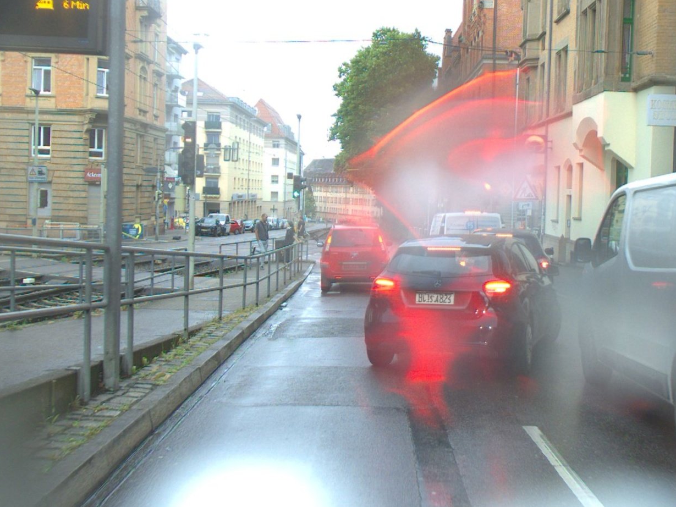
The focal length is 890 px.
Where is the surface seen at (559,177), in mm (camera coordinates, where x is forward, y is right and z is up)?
(32577, 8201, 2675)

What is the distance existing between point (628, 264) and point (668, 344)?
48.0 inches

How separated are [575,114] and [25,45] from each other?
69.2ft

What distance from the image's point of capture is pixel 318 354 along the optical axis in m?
10.4

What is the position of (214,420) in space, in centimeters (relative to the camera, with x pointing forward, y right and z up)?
(706, -97, -125)

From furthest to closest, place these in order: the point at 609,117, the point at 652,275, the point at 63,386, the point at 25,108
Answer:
the point at 25,108, the point at 609,117, the point at 652,275, the point at 63,386

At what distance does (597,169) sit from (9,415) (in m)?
23.7

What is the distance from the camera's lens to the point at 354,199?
9355 mm

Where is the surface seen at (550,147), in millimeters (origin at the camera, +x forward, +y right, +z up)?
(33559, 8113, 3841)

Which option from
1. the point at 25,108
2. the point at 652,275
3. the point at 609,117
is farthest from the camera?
the point at 25,108

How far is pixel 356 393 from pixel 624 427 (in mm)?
2338

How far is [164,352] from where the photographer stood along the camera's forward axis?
359 inches

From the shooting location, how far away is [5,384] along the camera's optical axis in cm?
571

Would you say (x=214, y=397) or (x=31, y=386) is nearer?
(x=31, y=386)

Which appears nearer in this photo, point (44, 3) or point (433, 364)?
point (44, 3)

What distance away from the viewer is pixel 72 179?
54.7m

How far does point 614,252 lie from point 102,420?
16.4ft

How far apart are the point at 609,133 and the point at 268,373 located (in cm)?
1602

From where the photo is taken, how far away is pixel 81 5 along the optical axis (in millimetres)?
6825

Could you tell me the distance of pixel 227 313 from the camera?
14.7 metres

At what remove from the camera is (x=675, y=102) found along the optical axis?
57.9 ft

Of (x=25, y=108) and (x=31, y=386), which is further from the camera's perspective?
(x=25, y=108)

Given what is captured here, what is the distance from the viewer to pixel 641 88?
72.6 ft
